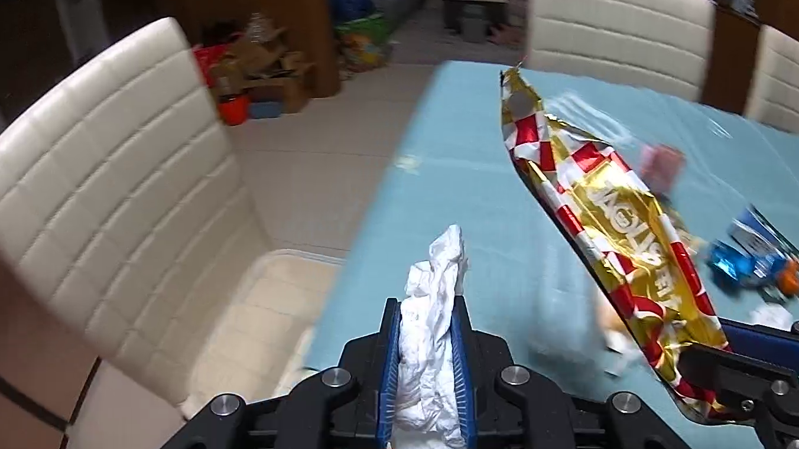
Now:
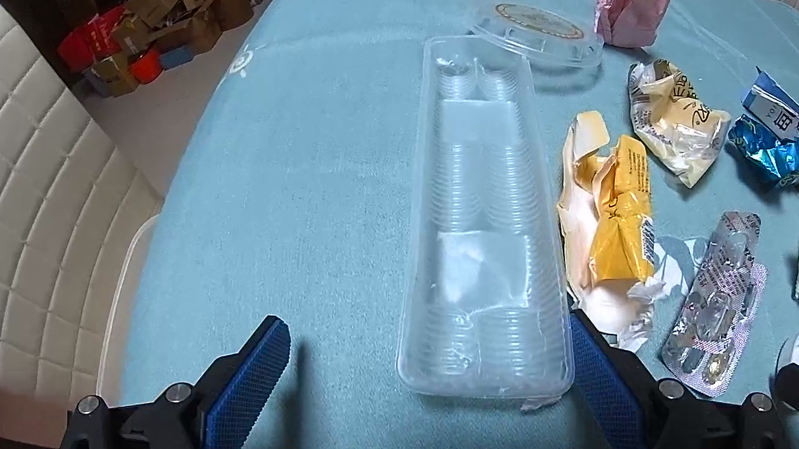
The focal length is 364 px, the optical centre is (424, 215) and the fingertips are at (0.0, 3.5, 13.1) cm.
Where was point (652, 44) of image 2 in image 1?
[670, 192]
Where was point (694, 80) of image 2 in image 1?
[695, 218]
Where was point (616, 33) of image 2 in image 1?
[647, 185]
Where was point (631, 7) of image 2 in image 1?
[657, 171]
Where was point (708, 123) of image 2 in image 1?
[691, 247]
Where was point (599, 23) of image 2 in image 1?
[639, 176]
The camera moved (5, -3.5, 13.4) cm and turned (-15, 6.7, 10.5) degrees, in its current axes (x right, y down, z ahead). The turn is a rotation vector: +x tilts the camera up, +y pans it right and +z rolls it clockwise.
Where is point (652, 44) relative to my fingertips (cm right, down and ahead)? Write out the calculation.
In image 1: (670, 192)
Lens distortion: too large to triangulate
Depth by eye: about 19.7 cm
Right of the camera: about 16.0 cm
Down from the camera: about -12.0 cm
Offset = (right, down, depth) - fingertips = (16.0, -12.0, 19.7) - (0.0, 3.5, 13.1) = (16.0, -15.5, 6.6) cm
Would the fingertips close on that exact spot? no
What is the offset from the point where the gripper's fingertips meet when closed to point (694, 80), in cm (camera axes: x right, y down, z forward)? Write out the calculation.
In image 1: (695, 218)
Lens distortion: too large to triangulate
Depth by eye: about 19.3 cm
Right of the camera: about 19.3 cm
Down from the camera: about -9.7 cm
Offset = (right, down, depth) - fingertips = (19.3, -9.7, 19.3) - (0.0, 3.5, 13.1) = (19.3, -13.2, 6.2) cm
Would the fingertips close on that exact spot? no
